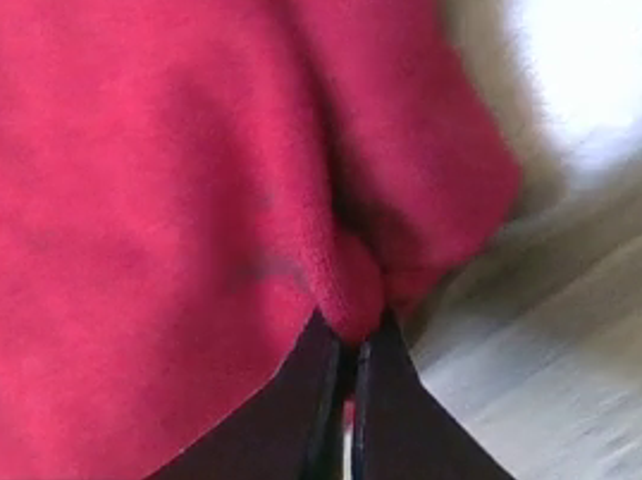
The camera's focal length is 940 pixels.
### Which lies at a shorter distance from the camera: point x=593, y=450 or point x=153, y=419?
point x=593, y=450

### what depth is point x=101, y=325 at
Round it.
17 centimeters

### Point x=321, y=53 closer than point x=132, y=368? (Y/N)
Y

### Is point x=609, y=175 at less than 20 centimeters from the camera? (Y/N)
Y

### Report the depth value at point x=597, y=218. Round it.
14 centimeters

### What is the direct line distance between point x=593, y=450 and point x=153, y=419? Round it.
8 centimeters

